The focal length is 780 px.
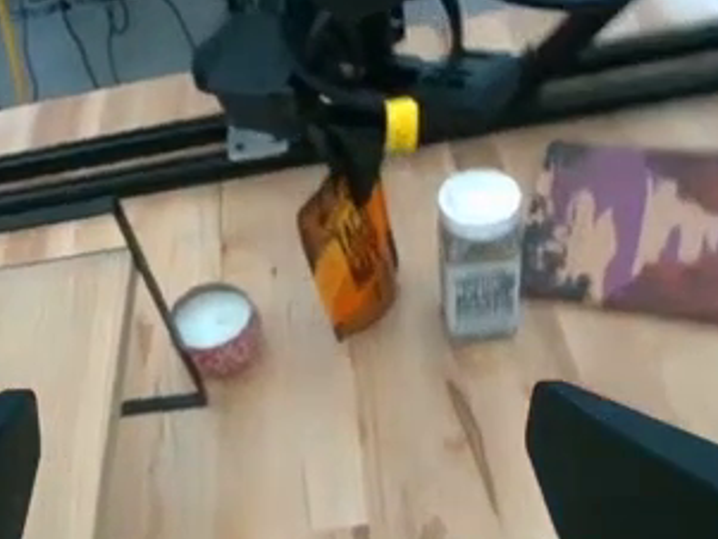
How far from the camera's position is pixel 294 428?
0.49 m

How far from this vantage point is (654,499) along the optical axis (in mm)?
88

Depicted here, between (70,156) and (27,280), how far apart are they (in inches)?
13.29

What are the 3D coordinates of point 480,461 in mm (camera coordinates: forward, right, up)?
(461, 68, -111)

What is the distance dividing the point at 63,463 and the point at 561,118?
497 mm

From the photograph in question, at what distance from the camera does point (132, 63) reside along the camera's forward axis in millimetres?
2200

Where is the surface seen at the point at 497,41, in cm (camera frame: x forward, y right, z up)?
(75.0, 12.4, 21.1)

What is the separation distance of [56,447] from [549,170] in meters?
0.43

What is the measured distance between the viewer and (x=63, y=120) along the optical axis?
765mm

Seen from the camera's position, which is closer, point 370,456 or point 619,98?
point 370,456

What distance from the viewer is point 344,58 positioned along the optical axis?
39.6cm

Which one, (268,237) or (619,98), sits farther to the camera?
(619,98)

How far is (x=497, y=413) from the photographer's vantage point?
48.3 centimetres

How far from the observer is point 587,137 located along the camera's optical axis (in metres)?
0.65

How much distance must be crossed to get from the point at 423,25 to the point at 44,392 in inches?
22.83

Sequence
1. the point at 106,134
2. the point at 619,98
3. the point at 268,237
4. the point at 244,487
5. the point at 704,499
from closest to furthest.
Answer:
1. the point at 704,499
2. the point at 244,487
3. the point at 268,237
4. the point at 619,98
5. the point at 106,134

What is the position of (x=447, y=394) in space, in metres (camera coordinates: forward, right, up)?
(0.496, 0.053, -0.078)

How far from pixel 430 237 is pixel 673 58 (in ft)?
0.90

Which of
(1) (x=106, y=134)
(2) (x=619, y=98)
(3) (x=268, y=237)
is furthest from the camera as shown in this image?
(1) (x=106, y=134)

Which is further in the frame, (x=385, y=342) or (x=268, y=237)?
(x=268, y=237)

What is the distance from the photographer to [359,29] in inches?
15.58

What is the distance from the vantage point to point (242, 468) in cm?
47.1

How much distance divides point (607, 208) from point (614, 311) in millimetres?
90
